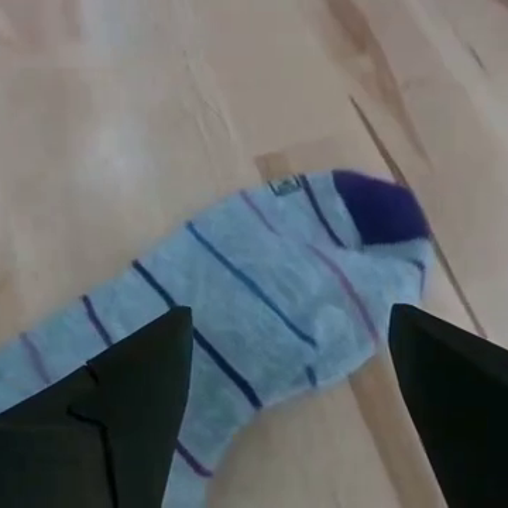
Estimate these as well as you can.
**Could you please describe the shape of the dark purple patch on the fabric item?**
It is a roughly four-sided patch with a rounded outer edge.

**By how much, and which way, is the striped sock at x=234, y=318 off to the side of the gripper? Round it.**
2 centimetres left.

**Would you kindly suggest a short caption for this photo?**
Striped sock on a wooden surface

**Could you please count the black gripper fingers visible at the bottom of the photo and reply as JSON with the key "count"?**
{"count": 2}

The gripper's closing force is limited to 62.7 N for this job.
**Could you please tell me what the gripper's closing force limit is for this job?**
The closing force limit is 62.7 N.

